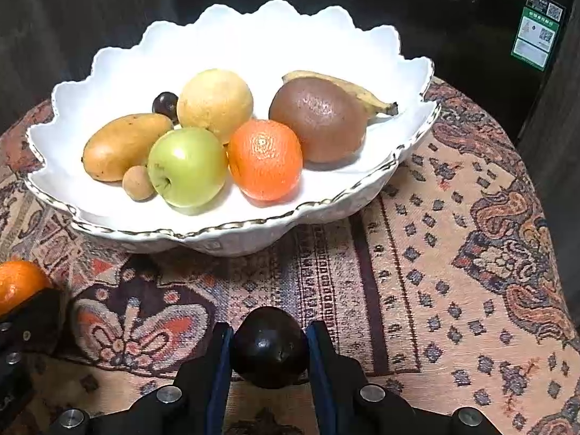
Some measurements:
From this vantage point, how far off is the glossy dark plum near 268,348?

In this image, the depth of the glossy dark plum near 268,348 is roughly 10.6cm.

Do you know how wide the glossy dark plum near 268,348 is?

Edge to edge, the glossy dark plum near 268,348 spans 2.7cm.

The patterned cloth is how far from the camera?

The depth of the patterned cloth is 16.7cm.

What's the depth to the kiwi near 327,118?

From where the picture was taken, the kiwi near 327,118 is about 18.2cm away.

